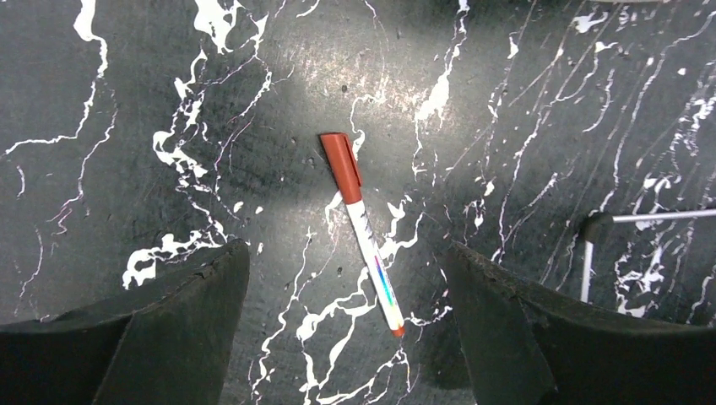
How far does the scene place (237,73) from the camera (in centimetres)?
18.5

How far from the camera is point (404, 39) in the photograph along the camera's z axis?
0.20 metres

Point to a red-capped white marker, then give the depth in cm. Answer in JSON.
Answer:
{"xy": [361, 228], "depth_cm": 21.3}

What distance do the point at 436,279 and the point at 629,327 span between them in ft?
0.61

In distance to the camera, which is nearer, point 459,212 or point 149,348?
point 149,348

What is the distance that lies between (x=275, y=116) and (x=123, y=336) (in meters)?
0.15

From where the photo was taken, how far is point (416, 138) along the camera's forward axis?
0.21 meters

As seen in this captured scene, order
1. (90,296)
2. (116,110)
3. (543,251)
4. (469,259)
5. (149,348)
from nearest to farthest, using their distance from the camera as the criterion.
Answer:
(149,348) → (469,259) → (116,110) → (90,296) → (543,251)

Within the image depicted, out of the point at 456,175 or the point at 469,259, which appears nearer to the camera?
the point at 469,259

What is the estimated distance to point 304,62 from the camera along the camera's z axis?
0.622 ft

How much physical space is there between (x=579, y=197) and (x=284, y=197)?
19.8 centimetres

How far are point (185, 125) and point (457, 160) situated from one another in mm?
155

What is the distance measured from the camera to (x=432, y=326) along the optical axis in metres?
0.26

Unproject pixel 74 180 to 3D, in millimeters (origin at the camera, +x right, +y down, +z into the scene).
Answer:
(-143, -13, 186)

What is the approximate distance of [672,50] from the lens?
22.7cm

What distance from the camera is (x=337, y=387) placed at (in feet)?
0.84

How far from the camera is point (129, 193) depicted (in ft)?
0.63

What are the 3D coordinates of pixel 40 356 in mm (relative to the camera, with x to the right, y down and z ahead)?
(-42, 20, 49)
